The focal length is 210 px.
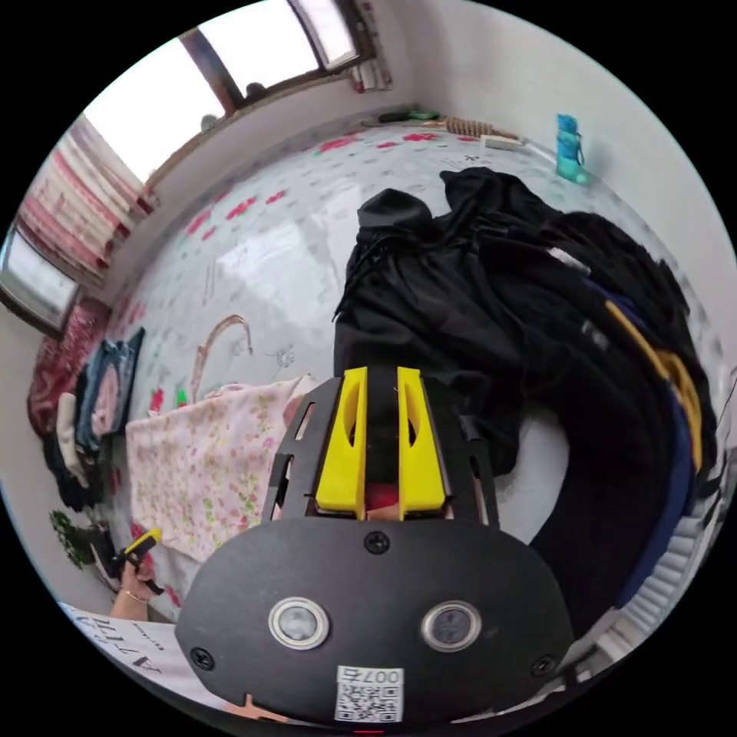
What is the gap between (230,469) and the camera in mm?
249

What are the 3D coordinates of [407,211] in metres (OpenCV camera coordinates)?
(0.054, -0.243, 0.260)

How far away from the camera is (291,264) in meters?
0.36

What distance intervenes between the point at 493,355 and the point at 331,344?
0.20 m

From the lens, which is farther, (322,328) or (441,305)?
(322,328)

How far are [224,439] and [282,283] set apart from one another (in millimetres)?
278

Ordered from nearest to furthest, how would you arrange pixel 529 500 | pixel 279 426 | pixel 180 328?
pixel 529 500 → pixel 279 426 → pixel 180 328

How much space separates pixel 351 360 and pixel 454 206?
331 millimetres

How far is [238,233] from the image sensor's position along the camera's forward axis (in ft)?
1.54

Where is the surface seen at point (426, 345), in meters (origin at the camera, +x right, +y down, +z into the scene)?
(0.059, -0.032, 0.219)

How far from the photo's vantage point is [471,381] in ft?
0.62

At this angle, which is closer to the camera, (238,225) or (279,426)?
(279,426)

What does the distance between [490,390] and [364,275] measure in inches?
7.79

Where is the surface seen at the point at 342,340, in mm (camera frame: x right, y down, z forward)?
(-32, -41, 240)

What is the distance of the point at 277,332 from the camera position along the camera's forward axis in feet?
1.04

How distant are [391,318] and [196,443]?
0.36 m

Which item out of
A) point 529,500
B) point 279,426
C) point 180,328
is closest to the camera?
point 529,500

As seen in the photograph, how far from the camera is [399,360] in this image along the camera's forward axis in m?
0.22

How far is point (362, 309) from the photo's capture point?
0.25 metres

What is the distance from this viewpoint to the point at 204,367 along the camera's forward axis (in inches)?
13.46

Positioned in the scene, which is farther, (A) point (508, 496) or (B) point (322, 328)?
(B) point (322, 328)

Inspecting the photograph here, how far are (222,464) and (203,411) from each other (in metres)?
0.10

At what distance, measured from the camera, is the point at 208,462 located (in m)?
0.26
